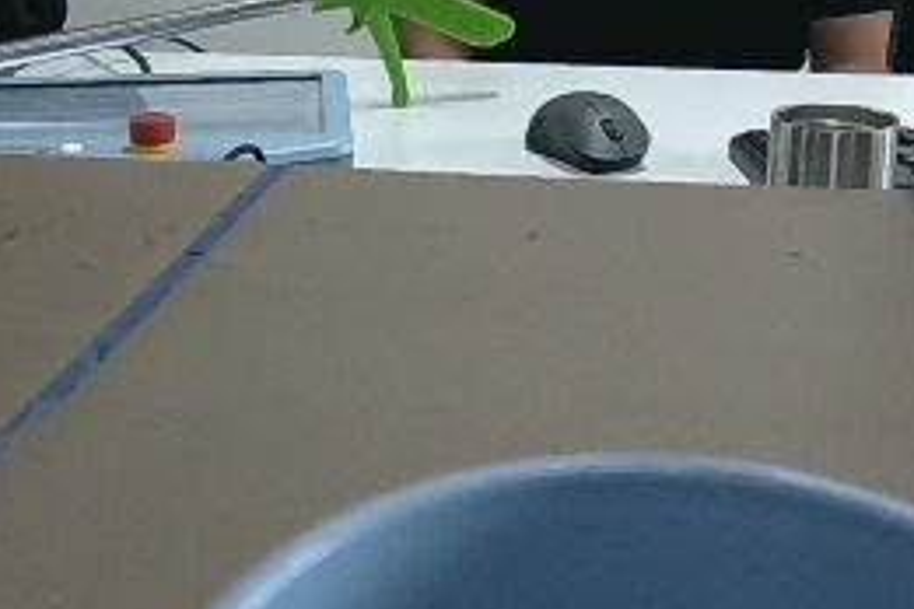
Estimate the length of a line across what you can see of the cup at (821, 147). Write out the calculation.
Actual size ≈ 5.6 cm
Edge pixels: (768, 147), (894, 147)
Size in pixels = 894 − 768 = 126 px
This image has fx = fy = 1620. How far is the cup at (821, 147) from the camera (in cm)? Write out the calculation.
Distance from the camera = focal length × actual size ÷ size in pixels = 1620 × 5.6 ÷ 126 = 72.0 cm
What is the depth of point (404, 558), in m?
0.152
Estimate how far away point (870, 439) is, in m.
0.459
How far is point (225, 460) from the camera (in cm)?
44.4
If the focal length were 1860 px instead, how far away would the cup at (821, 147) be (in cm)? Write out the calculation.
Distance from the camera = focal length × actual size ÷ size in pixels = 1860 × 5.6 ÷ 126 = 82.7 cm
